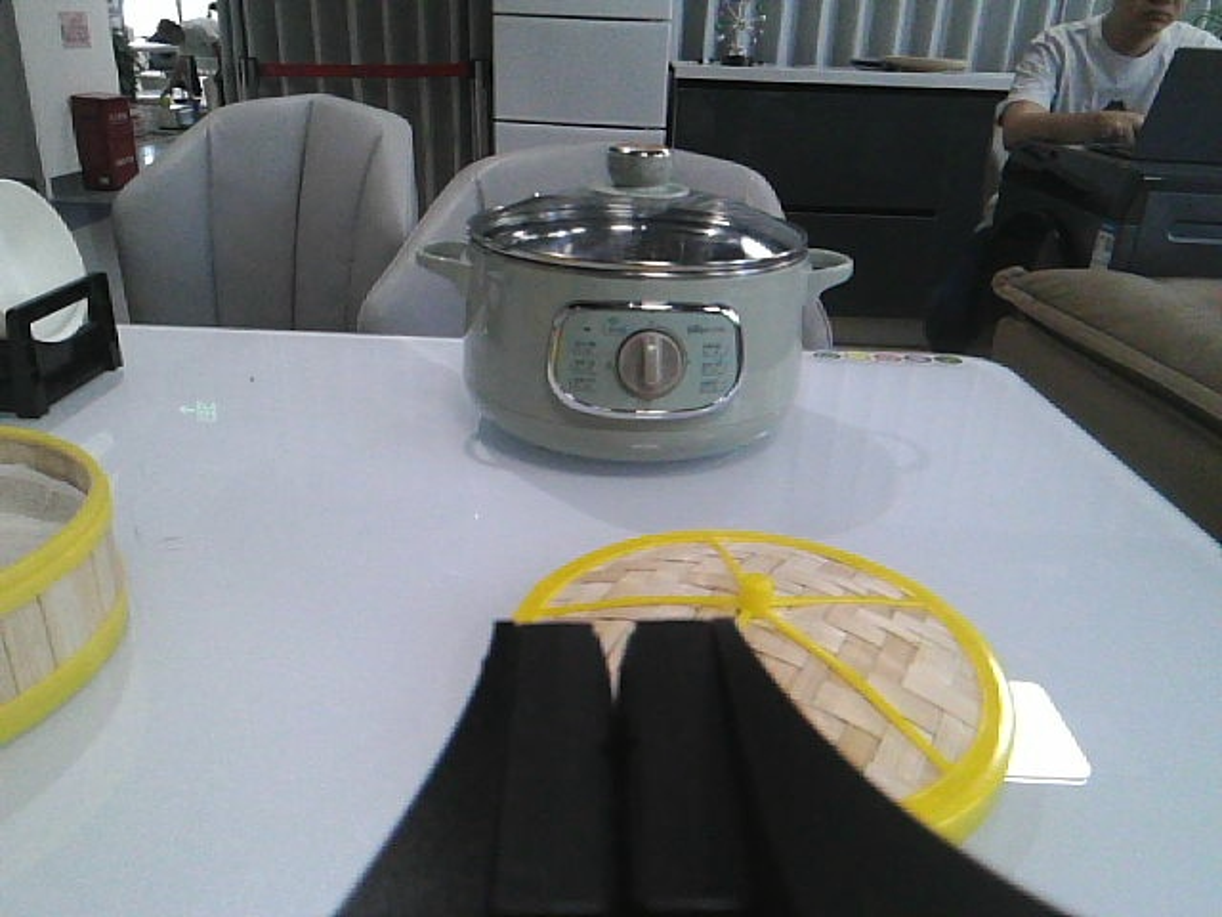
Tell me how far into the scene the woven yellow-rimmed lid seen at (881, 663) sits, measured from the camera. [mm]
390
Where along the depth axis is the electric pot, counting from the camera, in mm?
566
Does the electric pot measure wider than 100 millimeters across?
Yep.
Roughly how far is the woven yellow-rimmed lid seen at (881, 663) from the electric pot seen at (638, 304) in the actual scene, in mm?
264
